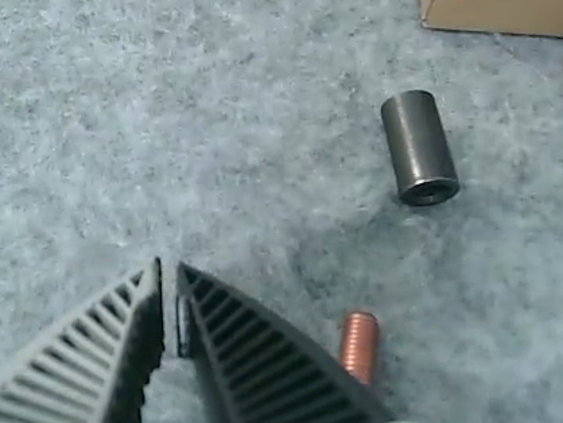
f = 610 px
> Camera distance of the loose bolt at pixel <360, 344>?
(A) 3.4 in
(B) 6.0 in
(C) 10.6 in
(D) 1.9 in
(B) 6.0 in
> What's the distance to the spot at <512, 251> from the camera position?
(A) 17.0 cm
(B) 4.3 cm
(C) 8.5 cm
(A) 17.0 cm
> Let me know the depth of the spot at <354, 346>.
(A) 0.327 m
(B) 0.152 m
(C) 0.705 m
(B) 0.152 m
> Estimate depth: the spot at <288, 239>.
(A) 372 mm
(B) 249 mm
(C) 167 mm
(C) 167 mm
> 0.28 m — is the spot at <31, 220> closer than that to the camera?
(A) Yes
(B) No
(A) Yes
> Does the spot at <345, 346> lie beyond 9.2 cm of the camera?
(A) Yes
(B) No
(A) Yes
